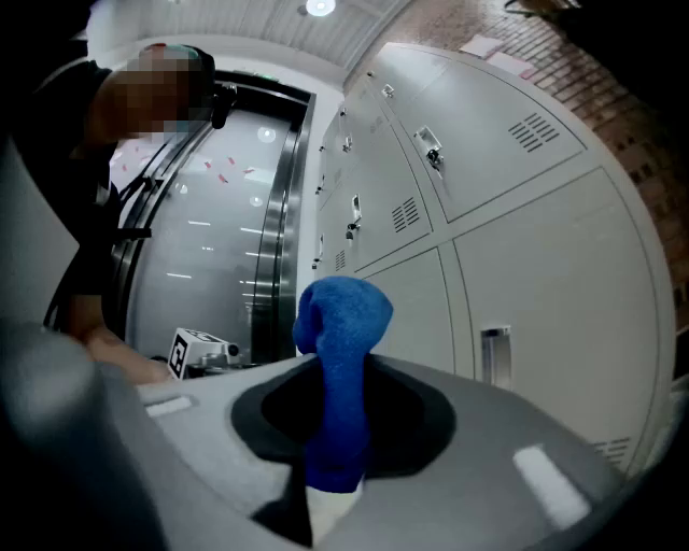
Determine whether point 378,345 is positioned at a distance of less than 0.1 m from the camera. no
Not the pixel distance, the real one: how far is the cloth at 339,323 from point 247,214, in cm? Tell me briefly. The Euclidean distance from the cloth at 339,323 to point 247,214 measures 110.7 cm.
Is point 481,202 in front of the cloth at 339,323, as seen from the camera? no
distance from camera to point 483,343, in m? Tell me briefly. Measured from the camera, point 483,343 is 0.179 m away.
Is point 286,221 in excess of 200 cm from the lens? no
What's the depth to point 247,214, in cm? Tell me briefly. Looking through the camera, point 247,214 is about 91.0 cm away.
